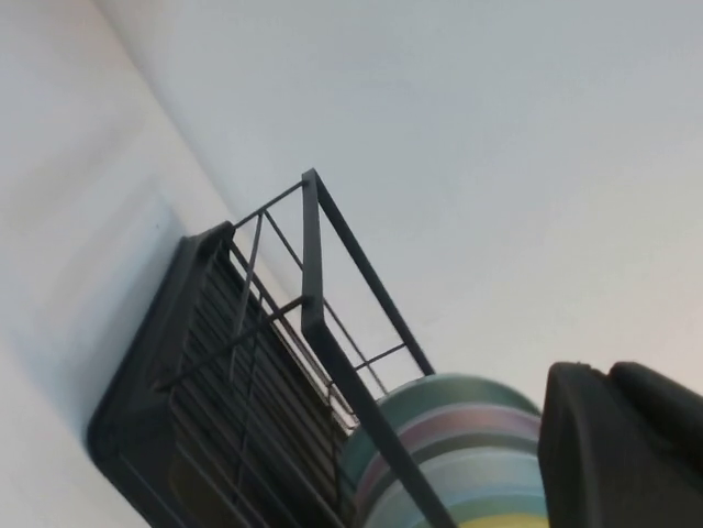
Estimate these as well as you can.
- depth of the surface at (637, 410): 9.6 centimetres.
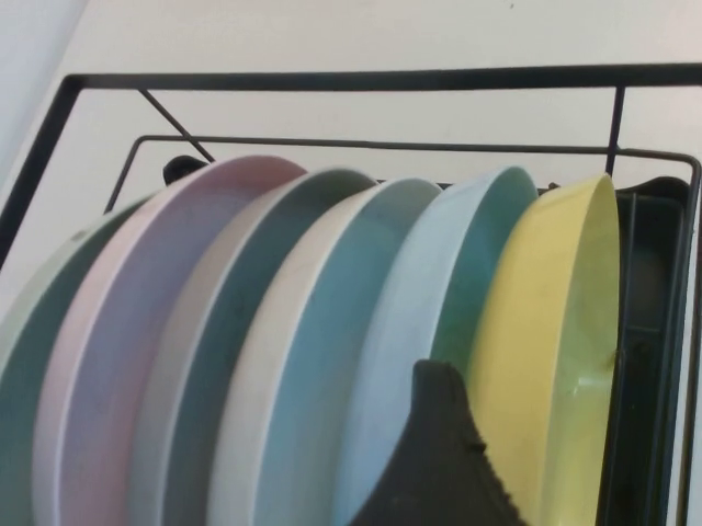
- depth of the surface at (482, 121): 39.8 centimetres.
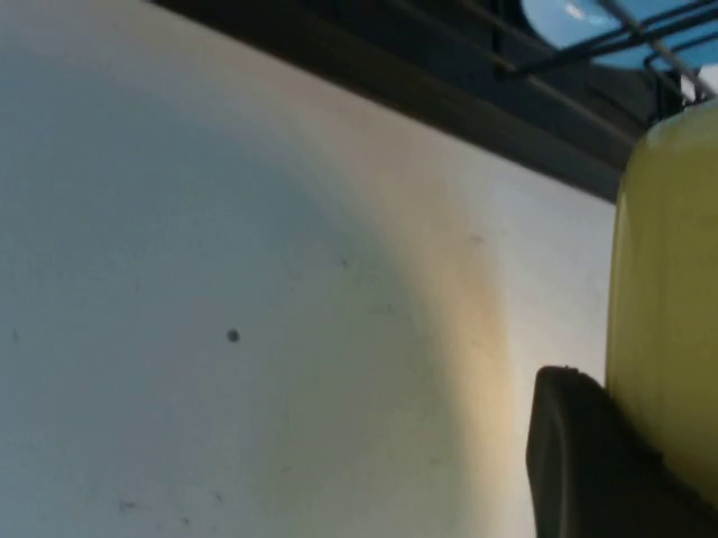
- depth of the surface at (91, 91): 15.7 centimetres.
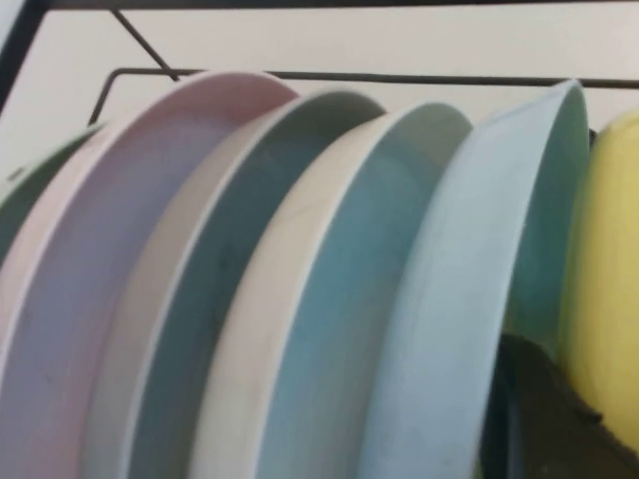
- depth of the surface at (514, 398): 8.5 centimetres.
